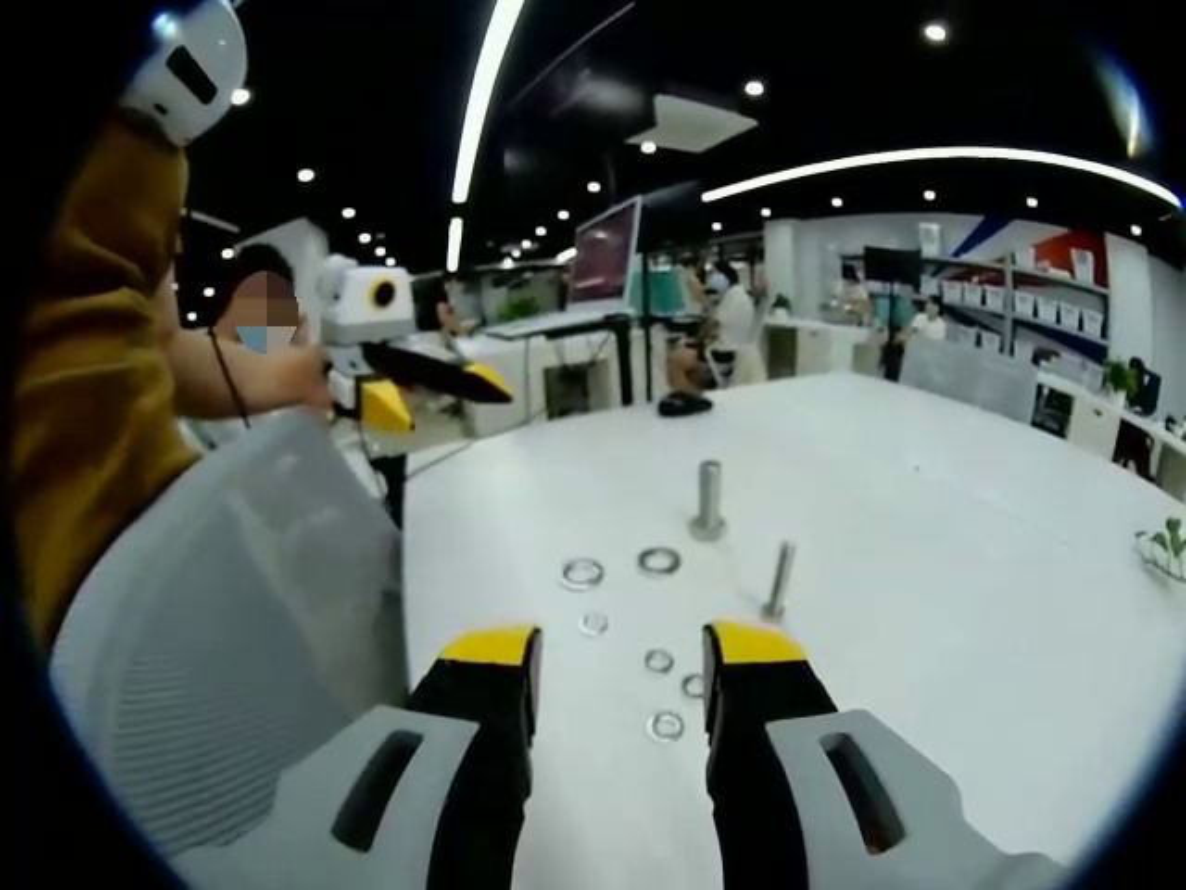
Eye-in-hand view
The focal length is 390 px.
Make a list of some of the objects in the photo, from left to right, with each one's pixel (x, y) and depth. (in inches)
- metal washer: [577, 573], 11.8 in
- computer monitor: [606, 245], 32.2 in
- metal washer: [653, 560], 12.1 in
- metal washer: [664, 725], 6.6 in
- black computer mouse: [675, 405], 25.8 in
- metal bolt: [708, 525], 12.8 in
- metal bolt: [775, 607], 9.0 in

